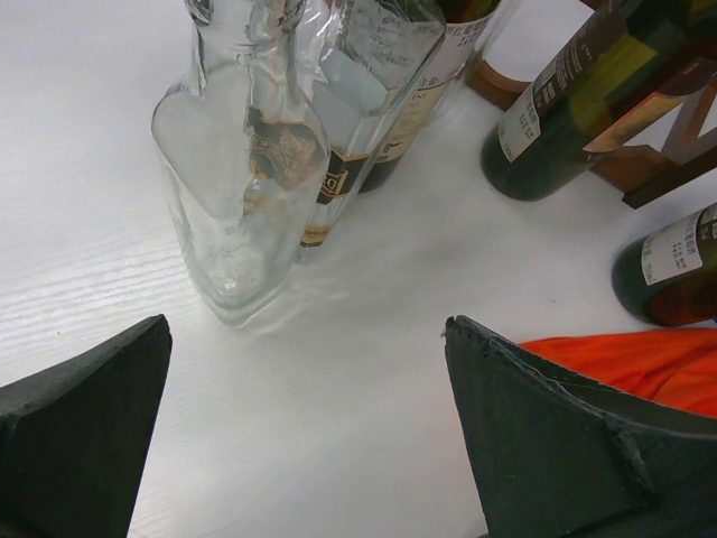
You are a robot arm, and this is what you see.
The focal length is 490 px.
fingertip plane to the uncorked dark green wine bottle near (651,47) ... 16.8 cm.
the uncorked dark green wine bottle near (651,47) side relative to gripper (left/right) ... Right.
